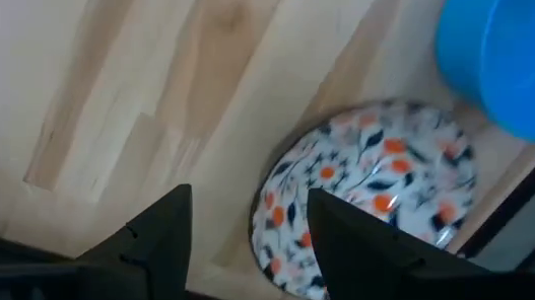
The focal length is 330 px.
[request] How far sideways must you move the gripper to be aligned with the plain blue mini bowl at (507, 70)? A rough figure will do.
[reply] That's 148 mm to the right.
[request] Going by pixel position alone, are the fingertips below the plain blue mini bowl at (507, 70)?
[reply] Yes.
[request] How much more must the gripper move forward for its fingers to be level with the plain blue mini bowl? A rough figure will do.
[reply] Around 90 mm forward.
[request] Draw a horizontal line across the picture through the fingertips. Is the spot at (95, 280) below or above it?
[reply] The spot at (95, 280) appears below the fingertips in the picture.
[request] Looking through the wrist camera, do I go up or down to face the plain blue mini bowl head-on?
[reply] Go up to aim at the plain blue mini bowl.
